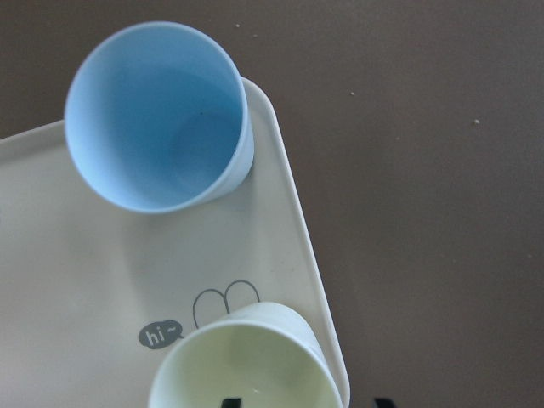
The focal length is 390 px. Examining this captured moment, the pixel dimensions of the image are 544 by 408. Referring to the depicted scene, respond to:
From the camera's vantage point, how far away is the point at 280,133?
23.7 cm

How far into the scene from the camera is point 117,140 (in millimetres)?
189

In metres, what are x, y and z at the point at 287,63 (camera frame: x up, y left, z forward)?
(0.085, -0.009, 0.239)

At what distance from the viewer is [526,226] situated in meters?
0.221

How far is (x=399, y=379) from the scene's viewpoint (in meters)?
0.225

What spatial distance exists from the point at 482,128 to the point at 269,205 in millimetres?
131

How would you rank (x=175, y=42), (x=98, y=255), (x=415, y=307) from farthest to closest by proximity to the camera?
(x=98, y=255), (x=415, y=307), (x=175, y=42)

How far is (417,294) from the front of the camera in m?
0.225

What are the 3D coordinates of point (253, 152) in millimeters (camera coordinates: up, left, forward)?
(30, 12, 234)

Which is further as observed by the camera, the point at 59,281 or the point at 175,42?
the point at 59,281

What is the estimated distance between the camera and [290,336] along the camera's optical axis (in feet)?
0.635

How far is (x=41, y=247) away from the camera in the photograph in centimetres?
25.0

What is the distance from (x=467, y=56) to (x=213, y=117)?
0.500ft

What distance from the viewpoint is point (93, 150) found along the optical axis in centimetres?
17.0

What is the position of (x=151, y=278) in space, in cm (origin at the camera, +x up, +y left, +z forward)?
(-4.7, 7.5, 24.2)

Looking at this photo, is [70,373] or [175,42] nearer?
[175,42]

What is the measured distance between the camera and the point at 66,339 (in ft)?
0.808

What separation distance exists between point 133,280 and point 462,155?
21.0 cm

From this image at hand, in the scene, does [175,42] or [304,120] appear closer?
[175,42]

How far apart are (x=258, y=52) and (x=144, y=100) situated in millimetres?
83

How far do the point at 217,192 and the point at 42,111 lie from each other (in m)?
0.154

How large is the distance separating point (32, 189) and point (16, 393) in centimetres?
13.1

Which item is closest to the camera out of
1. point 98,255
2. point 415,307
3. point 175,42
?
point 175,42
